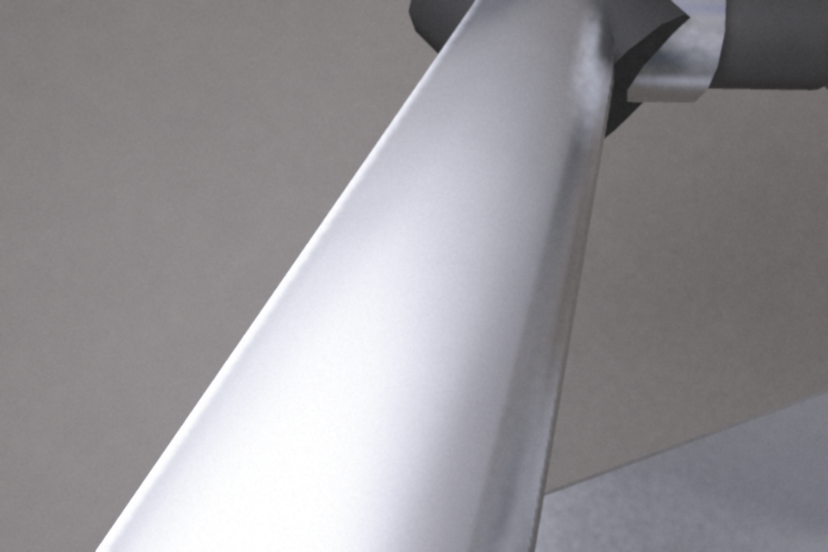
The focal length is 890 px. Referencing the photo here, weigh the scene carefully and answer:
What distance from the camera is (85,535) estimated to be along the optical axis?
1.03 meters

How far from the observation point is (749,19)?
0.39 m

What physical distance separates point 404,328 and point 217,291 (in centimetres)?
100.8

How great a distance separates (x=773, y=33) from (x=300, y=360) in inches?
12.74

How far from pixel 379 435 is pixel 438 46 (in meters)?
0.31

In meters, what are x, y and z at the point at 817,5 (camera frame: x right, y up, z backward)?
(0.177, 0.119, -0.390)

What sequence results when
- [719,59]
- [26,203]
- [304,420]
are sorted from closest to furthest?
[304,420] < [719,59] < [26,203]

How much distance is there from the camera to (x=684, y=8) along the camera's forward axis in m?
0.38

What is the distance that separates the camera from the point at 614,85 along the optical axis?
38.0 cm

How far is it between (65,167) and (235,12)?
0.33 m

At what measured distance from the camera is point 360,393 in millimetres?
139

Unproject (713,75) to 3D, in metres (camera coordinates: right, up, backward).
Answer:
(0.136, 0.091, -0.402)

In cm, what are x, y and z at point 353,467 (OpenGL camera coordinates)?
(-0.9, -2.7, -12.7)

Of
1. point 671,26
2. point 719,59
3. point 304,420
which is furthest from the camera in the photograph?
point 719,59

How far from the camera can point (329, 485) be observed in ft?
0.41

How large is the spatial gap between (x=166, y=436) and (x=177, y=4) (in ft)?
2.05

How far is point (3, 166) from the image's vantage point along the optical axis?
119.0 cm

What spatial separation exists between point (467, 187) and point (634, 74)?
217 mm

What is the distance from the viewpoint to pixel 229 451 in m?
0.13

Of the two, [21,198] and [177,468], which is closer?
[177,468]

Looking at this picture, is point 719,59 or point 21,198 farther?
point 21,198

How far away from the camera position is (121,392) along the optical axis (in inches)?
42.71

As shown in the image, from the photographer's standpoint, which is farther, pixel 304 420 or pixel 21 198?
pixel 21 198
